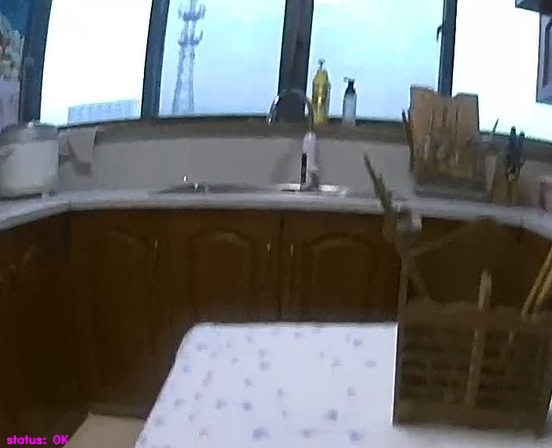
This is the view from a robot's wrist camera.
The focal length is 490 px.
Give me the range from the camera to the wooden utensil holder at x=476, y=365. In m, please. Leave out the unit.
0.37

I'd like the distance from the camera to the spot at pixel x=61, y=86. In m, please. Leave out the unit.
2.20

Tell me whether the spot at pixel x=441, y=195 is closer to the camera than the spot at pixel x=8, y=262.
Nope

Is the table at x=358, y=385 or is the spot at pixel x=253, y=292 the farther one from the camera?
spot at pixel x=253, y=292

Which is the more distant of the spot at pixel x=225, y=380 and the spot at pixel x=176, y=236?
spot at pixel x=176, y=236

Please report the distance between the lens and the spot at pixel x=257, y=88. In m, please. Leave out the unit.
2.11

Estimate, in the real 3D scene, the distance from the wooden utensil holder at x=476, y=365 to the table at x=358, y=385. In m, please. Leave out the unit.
0.14

